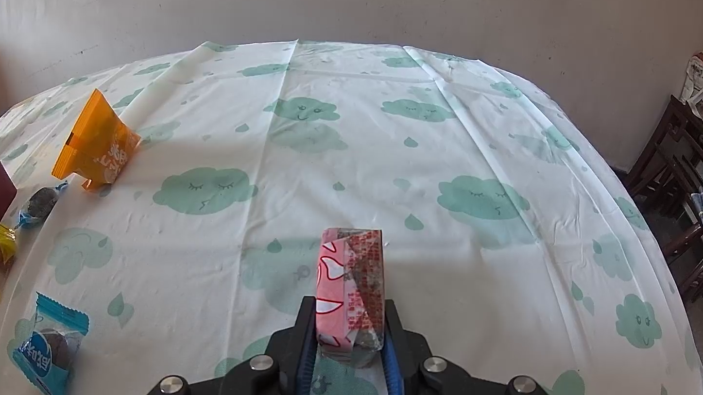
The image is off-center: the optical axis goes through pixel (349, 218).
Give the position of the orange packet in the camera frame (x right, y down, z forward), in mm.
[-176, -58, 153]
